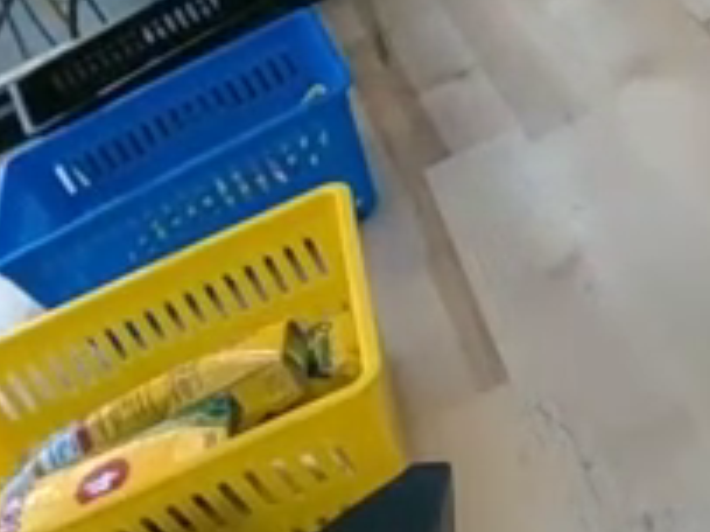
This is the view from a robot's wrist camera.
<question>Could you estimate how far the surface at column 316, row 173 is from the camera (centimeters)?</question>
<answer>Approximately 44.5 centimeters.</answer>
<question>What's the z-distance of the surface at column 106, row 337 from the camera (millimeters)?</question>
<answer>Approximately 377 millimeters.</answer>
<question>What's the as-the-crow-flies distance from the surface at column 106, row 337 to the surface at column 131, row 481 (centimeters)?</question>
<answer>Approximately 8.9 centimeters.</answer>
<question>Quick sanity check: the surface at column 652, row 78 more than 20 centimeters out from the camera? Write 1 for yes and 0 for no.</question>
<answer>1</answer>
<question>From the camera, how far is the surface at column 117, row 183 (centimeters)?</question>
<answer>Approximately 53.5 centimeters.</answer>
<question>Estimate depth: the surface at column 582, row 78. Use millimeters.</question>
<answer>Approximately 476 millimeters.</answer>
